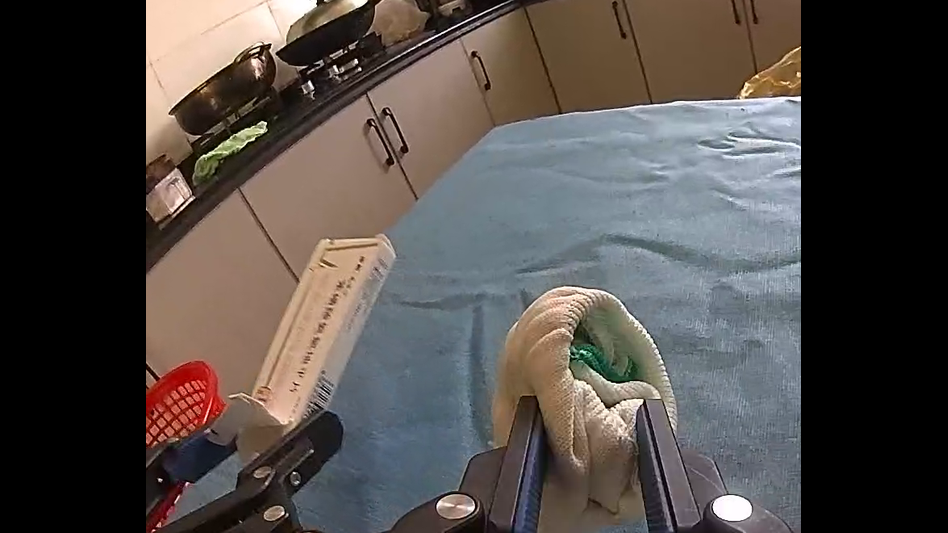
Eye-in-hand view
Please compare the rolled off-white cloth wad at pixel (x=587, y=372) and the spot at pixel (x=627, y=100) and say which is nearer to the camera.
The rolled off-white cloth wad at pixel (x=587, y=372)
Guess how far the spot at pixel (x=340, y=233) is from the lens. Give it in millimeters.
1095 millimeters
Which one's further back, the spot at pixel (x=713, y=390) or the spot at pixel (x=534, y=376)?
The spot at pixel (x=713, y=390)
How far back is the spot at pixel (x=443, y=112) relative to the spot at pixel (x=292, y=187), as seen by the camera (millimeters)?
317 millimeters
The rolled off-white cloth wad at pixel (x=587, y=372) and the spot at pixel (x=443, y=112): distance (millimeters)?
1271 millimeters
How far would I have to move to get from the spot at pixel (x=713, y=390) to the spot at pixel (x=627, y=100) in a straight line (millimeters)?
1543 millimeters
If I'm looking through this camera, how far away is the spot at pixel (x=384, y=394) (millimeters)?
267 millimeters
